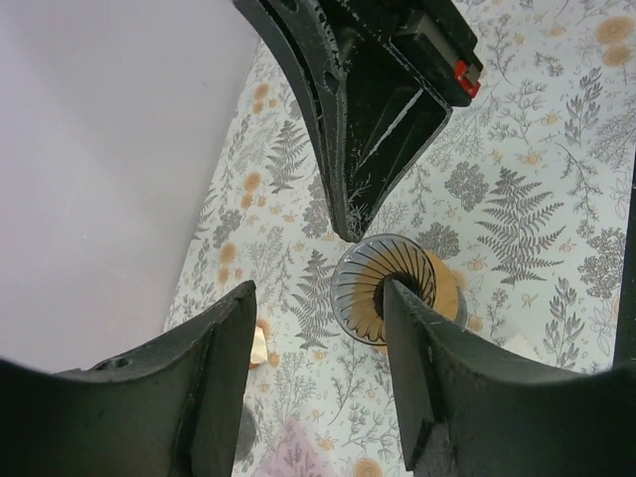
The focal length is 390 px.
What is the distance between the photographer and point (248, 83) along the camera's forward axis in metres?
0.86

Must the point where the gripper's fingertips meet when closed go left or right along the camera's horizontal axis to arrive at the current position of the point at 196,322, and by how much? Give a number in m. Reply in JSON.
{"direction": "left", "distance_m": 0.031}

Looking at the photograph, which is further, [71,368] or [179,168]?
[179,168]

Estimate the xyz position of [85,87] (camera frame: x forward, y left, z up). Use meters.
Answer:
(0.617, 0.382, 0.243)

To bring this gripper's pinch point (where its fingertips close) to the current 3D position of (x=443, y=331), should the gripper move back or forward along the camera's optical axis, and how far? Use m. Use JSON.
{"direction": "back", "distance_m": 0.054}

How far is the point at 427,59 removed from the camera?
15.8cm

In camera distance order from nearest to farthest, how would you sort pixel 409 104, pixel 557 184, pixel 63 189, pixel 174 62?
1. pixel 409 104
2. pixel 557 184
3. pixel 63 189
4. pixel 174 62

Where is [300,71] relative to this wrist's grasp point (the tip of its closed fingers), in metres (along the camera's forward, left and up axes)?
(0.019, 0.008, 0.093)

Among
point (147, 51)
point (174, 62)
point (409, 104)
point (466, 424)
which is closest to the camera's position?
point (466, 424)

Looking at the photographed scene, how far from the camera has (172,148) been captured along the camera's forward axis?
75.4 centimetres

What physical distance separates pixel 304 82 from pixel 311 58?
0.62 inches

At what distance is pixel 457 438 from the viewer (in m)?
0.07

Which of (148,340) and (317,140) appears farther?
(148,340)

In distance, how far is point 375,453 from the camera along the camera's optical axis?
1.598ft

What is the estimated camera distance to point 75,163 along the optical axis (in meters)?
0.61

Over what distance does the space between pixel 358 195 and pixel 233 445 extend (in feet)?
0.40

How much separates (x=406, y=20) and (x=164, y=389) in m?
0.16

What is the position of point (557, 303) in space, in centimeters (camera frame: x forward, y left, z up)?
(43.5, -26.4, -7.2)

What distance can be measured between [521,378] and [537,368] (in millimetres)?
13

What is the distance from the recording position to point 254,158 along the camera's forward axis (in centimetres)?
77.4

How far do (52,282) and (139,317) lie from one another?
168 millimetres

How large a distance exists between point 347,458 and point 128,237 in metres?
0.52

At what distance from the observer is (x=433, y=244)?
53.2 cm

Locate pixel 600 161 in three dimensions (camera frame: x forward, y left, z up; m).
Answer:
(0.457, -0.328, 0.093)

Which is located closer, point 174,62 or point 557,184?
point 557,184

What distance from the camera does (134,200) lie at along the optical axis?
2.301 ft

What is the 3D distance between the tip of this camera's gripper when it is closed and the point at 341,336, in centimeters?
43.0
